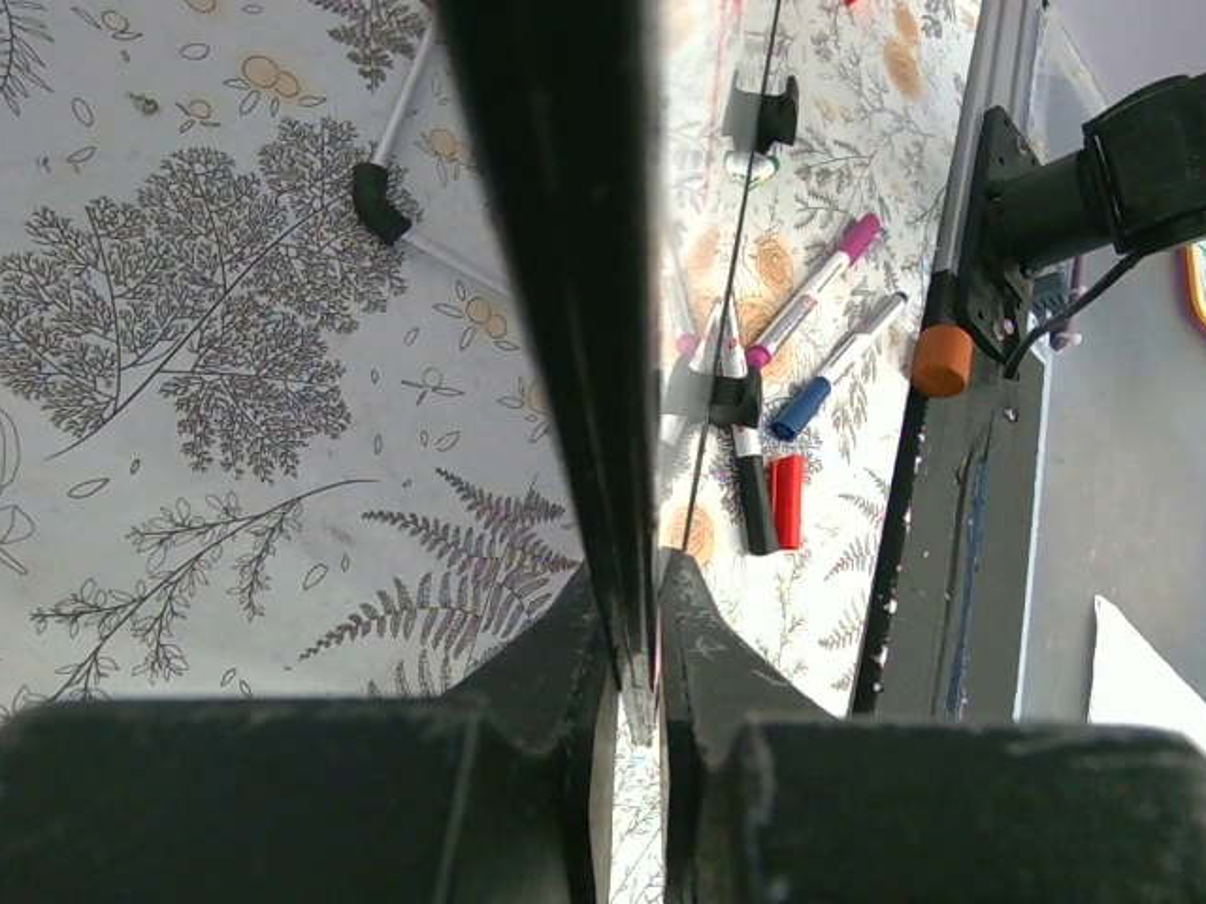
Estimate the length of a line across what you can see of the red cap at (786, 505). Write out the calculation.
Physical size ≈ 4.0 cm
Edges: (786, 456), (786, 548)
Size in the image = 548 - 456 = 92 px
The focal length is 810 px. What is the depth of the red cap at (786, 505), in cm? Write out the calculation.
Distance from the camera = focal length · physical size / size in the image = 810 · 4.0 / 92 = 35.2 cm
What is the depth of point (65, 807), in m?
0.032
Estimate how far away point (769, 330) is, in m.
0.366
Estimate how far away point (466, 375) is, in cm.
27.0
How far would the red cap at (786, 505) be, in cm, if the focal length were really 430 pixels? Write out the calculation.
Distance from the camera = focal length · physical size / size in the image = 430 · 4.0 / 92 = 18.7 cm
